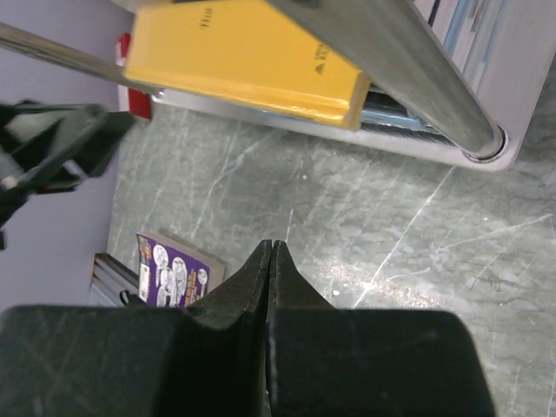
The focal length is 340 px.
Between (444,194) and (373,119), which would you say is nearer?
(373,119)

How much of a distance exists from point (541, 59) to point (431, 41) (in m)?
0.174

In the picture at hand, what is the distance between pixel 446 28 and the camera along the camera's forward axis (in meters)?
0.170

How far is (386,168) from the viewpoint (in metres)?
0.357

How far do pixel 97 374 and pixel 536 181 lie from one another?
33.2cm

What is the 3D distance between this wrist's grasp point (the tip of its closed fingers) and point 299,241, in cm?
27.8

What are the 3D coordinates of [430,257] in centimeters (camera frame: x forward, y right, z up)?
(32.4, 13.9, -4.9)

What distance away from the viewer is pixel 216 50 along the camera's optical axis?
19.7cm

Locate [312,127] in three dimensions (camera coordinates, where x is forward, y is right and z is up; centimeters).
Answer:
(33.7, 2.7, 7.8)

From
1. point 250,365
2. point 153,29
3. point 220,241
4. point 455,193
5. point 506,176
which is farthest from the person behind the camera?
point 220,241

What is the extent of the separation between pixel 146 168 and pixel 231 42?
1.772 feet

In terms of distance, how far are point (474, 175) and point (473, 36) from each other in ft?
0.439

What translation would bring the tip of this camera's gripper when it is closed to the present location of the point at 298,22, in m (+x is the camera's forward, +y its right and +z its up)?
(-0.068, 0.009, 0.062)

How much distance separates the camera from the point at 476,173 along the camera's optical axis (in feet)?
0.992

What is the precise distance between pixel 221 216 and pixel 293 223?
13.8 centimetres

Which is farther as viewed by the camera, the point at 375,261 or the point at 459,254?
the point at 375,261

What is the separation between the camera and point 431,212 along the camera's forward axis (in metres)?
0.326

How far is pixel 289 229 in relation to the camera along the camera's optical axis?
0.436m

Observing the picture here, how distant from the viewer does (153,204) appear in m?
0.649

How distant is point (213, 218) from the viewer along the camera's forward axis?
0.534 metres

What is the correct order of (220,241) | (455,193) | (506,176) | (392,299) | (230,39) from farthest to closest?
(220,241)
(392,299)
(455,193)
(506,176)
(230,39)

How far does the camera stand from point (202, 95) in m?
0.209

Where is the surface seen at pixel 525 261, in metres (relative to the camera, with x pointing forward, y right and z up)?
(0.277, 0.197, -0.045)

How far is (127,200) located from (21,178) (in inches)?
18.26

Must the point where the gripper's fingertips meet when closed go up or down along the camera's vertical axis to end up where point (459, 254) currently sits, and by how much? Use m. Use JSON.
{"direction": "down", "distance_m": 0.025}

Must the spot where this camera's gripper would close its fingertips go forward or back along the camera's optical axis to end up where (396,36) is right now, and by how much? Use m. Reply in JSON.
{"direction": "back", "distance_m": 0.051}

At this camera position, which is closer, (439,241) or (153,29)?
(153,29)
